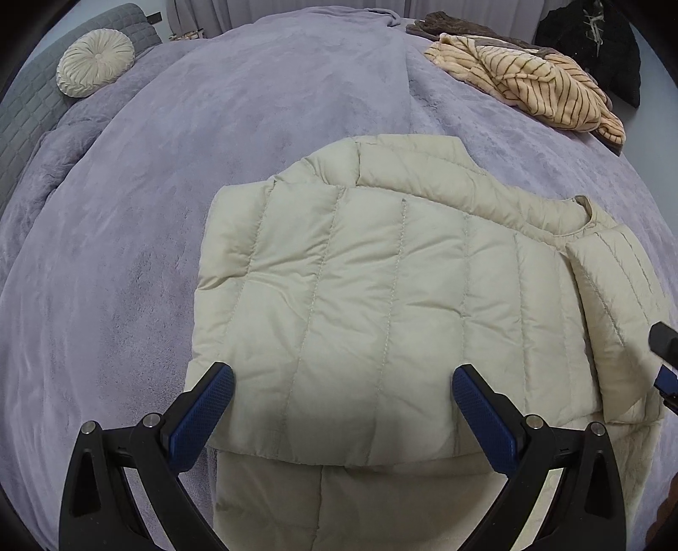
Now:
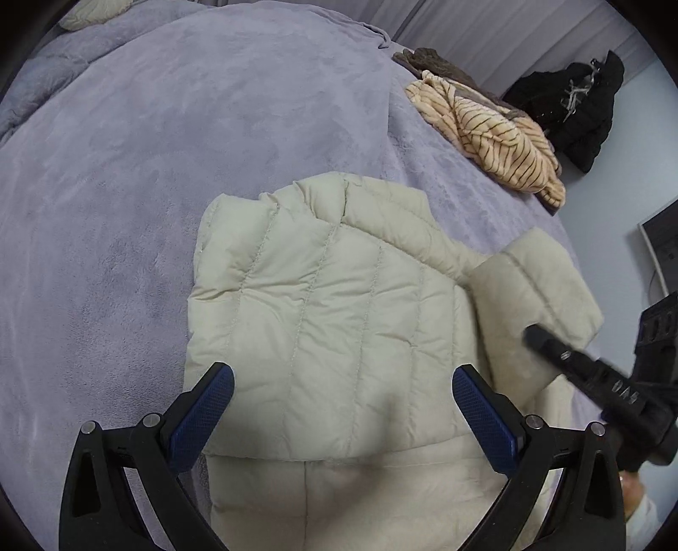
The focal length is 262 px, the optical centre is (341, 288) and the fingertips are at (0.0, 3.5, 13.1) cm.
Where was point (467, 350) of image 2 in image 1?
[544, 315]
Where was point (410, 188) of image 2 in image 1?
[440, 136]
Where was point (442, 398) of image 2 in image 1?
[509, 383]
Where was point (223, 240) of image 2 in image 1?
[217, 226]
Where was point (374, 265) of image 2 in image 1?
[398, 221]
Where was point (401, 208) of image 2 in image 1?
[429, 157]
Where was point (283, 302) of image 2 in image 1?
[291, 280]
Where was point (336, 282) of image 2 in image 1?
[350, 247]
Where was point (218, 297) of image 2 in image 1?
[220, 284]
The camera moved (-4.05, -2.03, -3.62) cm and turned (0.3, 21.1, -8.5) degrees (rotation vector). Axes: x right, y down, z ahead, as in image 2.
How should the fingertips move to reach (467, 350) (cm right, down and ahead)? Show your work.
In image 1: (544, 315)
Lens distortion: too large to triangulate
Depth by eye ≈ 20.0 cm
Right of the camera ≈ 10.7 cm
Down from the camera ≈ 5.3 cm
From the fingertips = (right, down, depth) − fingertips = (10.7, 5.3, 20.0) − (0.0, 3.5, 13.1) = (10.7, 1.8, 6.9) cm
Between the fingers? no
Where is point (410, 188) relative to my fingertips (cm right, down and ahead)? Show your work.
In image 1: (440, 136)
Lens distortion: too large to triangulate
Depth by eye ≈ 24.2 cm
Right of the camera ≈ 7.0 cm
Down from the camera ≈ -10.0 cm
From the fingertips = (right, down, depth) − fingertips = (7.0, -10.0, 24.2) − (0.0, 3.5, 13.1) = (7.0, -13.5, 11.1) cm
Between the fingers? no
